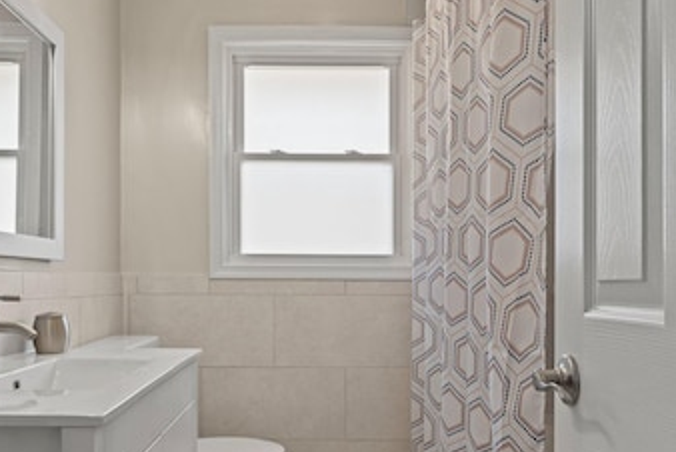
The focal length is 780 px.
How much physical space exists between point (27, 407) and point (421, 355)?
1.93 metres

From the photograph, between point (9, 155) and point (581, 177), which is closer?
point (581, 177)

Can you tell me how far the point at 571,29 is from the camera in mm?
1078

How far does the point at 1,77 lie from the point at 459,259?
54.9 inches

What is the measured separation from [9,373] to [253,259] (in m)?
1.58

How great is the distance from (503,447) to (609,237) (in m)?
1.05

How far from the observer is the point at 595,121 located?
3.25 feet

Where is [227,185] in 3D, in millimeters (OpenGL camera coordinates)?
(-473, 171, -3328)

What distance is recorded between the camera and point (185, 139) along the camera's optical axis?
332 cm

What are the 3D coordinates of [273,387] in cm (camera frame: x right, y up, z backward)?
(-28, -68, -325)

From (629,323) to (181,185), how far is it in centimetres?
266

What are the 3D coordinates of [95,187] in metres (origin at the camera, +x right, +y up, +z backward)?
(-0.91, 0.14, -2.93)

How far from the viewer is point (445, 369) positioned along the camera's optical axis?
2628 mm

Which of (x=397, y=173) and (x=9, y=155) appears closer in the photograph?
(x=9, y=155)

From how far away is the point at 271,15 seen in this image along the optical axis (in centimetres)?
336

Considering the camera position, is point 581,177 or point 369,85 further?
point 369,85

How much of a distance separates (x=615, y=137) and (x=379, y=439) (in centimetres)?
253

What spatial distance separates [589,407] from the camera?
97 centimetres

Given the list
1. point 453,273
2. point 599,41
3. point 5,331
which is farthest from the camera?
point 453,273

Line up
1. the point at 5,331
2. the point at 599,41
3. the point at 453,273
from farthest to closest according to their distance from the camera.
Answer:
the point at 453,273, the point at 5,331, the point at 599,41

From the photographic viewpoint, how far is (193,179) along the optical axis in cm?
331

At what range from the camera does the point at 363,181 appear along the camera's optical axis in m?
3.40

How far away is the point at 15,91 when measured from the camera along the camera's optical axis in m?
2.14
